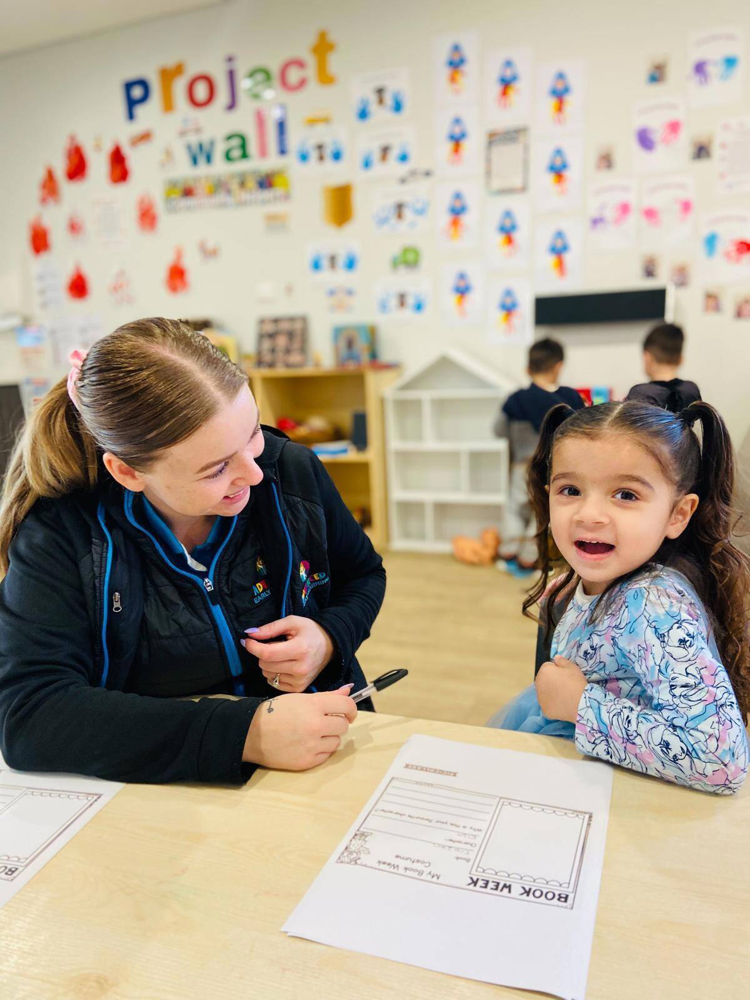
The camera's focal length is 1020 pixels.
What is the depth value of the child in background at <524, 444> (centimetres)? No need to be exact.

413 centimetres

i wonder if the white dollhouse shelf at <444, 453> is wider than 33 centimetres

yep

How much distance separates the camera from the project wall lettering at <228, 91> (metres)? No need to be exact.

4.66 metres

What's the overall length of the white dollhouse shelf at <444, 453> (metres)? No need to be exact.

0.91 metres

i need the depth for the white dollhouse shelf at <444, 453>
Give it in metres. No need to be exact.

4.66 metres

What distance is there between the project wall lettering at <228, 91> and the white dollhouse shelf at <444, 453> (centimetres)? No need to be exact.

193 centimetres

